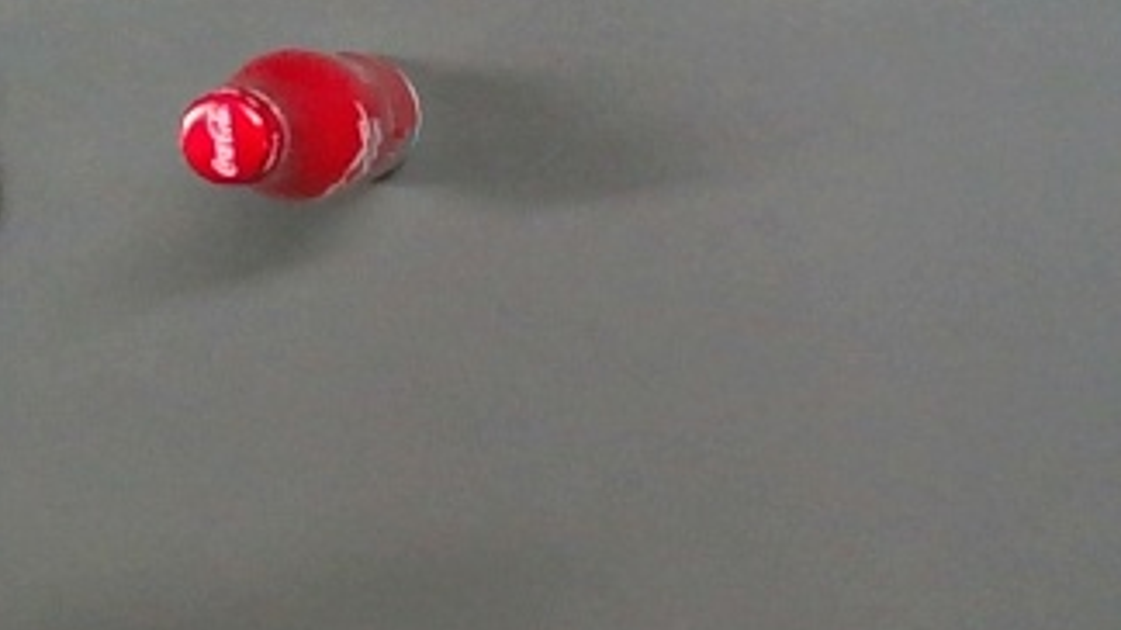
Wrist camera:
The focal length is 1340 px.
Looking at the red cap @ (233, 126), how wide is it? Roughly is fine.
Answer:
about 3 cm
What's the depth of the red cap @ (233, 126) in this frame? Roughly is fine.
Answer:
about 39 cm
